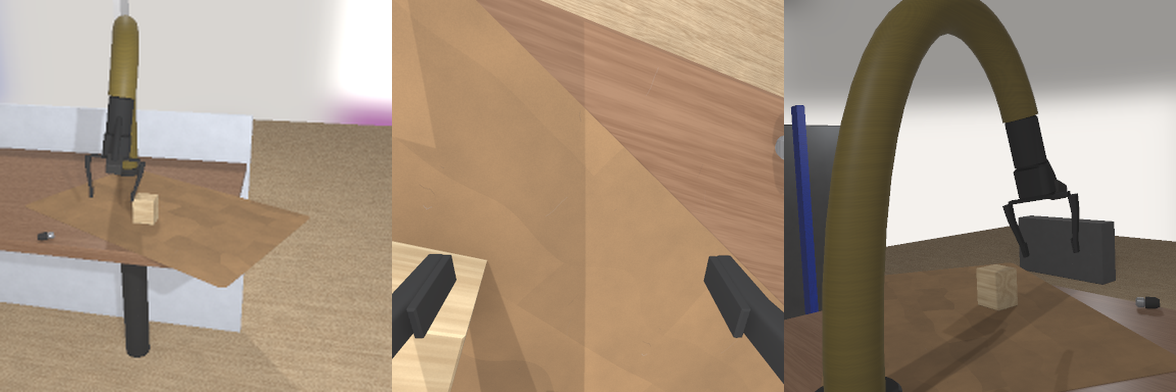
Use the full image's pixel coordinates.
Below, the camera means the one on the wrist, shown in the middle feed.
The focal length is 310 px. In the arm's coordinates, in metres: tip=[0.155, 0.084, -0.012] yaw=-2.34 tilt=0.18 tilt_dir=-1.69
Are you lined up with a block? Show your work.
Block: at (444, 335)
Where the gripper would land: (561, 194)
Gap right in the picture ≈ -0.052 m
Gap up in the picture ≈ -0.037 m
Picture right, in the arm's axes = (cos(yaw), sin(yaw)) = (cos(-2.34), sin(-2.34)) = (-0.696, -0.718)
Picture up, in the arm's axes = (-sin(yaw), cos(yaw)) = (0.718, -0.696)
Move = gap right × picture right + gap up × picture up = -0.052 × (-0.696, -0.718) + (-0.037) × (0.718, -0.696) = (0.010, 0.063) m
Target = tip + move = (0.155, 0.084) + (0.010, 0.063) = (0.165, 0.147) m
Length of the move = √(0.010² + 0.063²) = 0.064 m
Lined up (within 0.02 m)? 0.064 ≥ 0.02, so no
